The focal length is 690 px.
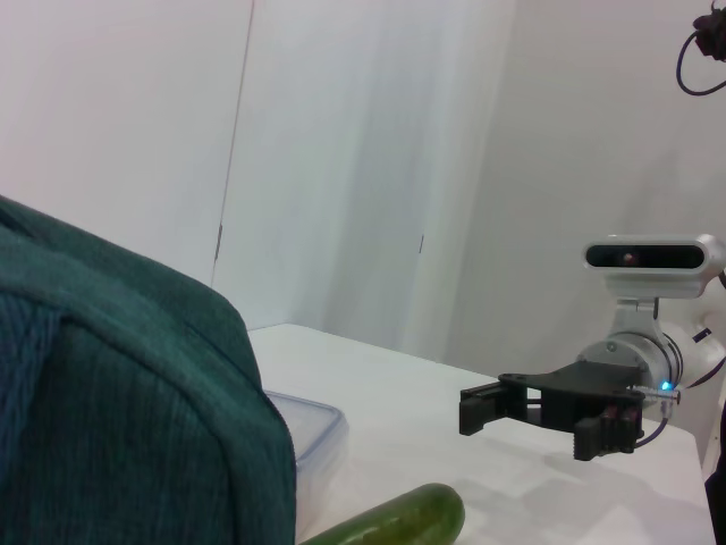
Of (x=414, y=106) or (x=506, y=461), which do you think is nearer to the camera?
(x=506, y=461)

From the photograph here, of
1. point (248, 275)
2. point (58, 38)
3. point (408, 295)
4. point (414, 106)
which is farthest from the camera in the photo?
point (408, 295)

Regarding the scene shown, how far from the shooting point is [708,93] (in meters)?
1.579

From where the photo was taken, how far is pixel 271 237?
0.931 m

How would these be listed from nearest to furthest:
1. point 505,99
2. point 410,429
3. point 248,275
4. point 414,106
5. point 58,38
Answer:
point 58,38
point 410,429
point 248,275
point 414,106
point 505,99

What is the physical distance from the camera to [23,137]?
56.3 centimetres

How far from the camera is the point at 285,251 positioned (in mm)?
970

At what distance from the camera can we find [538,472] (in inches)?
24.76

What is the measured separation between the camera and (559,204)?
5.478ft

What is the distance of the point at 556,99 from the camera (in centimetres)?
166.9

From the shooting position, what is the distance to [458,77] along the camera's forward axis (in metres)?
1.436

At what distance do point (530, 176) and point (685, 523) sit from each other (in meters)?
1.206

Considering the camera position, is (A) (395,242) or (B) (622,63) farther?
(B) (622,63)

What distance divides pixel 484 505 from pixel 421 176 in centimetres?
91.2

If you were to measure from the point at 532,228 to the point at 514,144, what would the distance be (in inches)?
8.29

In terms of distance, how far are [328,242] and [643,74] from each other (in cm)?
98.6

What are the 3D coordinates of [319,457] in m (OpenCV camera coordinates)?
(-0.029, 0.141, 0.540)

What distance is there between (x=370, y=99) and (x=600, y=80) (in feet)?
2.617

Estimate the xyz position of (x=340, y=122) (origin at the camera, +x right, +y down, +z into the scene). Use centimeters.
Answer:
(-2.3, -22.9, 103.2)

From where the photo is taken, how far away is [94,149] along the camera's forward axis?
62.9 cm

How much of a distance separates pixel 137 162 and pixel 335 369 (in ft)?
1.085

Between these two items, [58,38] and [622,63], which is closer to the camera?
[58,38]

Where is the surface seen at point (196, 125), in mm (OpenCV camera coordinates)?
(-171, -161, 744)
